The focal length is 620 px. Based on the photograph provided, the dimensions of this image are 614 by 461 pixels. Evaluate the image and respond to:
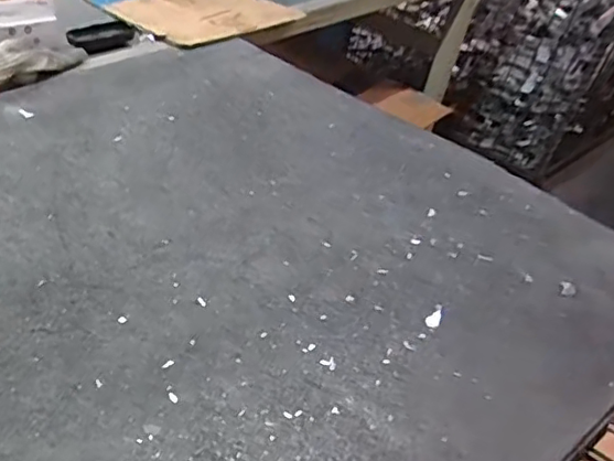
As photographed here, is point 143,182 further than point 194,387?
Yes

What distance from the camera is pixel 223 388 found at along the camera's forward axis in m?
0.508

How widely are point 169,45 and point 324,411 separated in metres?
0.747

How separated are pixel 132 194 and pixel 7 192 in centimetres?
14.3

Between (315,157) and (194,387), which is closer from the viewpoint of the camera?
(194,387)

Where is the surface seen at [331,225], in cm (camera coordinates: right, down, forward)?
(2.3, -0.4, 72.1)

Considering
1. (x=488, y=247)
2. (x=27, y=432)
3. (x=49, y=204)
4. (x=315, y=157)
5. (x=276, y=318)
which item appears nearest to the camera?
(x=27, y=432)

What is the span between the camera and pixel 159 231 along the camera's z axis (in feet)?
2.165

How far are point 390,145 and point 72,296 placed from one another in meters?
0.499

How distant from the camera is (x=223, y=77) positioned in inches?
38.20

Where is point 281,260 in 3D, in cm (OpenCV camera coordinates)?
(-2.9, 3.2, 65.4)

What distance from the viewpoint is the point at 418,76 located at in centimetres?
249.6

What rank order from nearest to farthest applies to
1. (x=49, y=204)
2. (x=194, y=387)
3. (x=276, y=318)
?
(x=194, y=387) → (x=276, y=318) → (x=49, y=204)

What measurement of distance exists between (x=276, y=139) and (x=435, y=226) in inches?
9.51

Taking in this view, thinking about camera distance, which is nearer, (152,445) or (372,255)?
(152,445)

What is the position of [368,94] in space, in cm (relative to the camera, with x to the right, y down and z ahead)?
(15.4, -37.0, 184.5)

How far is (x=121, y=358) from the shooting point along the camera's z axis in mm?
510

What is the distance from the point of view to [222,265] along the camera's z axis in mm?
633

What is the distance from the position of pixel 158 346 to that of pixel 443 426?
0.804 feet

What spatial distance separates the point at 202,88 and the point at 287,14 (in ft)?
1.217

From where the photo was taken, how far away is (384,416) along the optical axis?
0.521 meters

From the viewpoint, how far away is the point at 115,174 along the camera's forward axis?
2.380 feet

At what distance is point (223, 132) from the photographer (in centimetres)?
85.2
